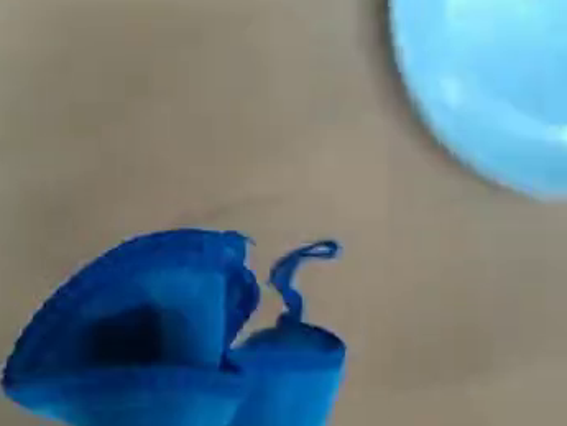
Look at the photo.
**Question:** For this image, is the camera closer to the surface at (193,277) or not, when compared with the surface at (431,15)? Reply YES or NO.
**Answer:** YES

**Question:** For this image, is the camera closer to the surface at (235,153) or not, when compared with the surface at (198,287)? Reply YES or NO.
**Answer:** NO

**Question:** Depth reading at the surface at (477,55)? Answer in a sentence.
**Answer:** In camera coordinates, the surface at (477,55) has a depth of 31.7 cm.

